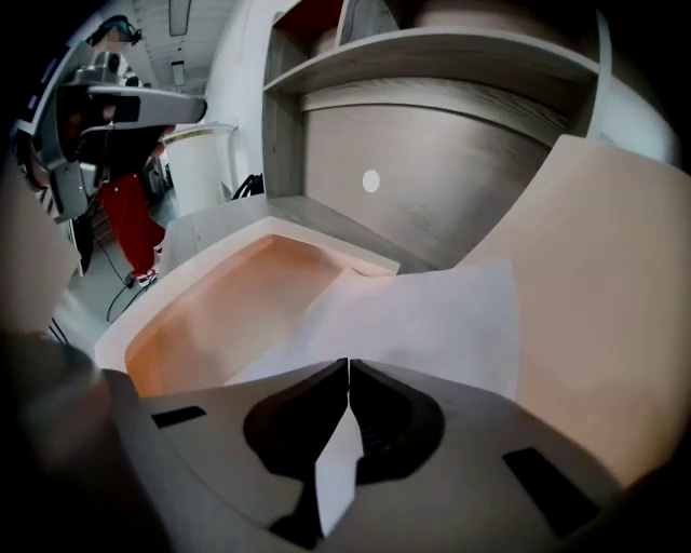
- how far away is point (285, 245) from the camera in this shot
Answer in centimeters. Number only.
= 24.0
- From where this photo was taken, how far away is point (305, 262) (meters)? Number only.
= 0.251
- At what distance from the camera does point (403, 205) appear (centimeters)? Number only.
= 30.6
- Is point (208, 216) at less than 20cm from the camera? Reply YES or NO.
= NO
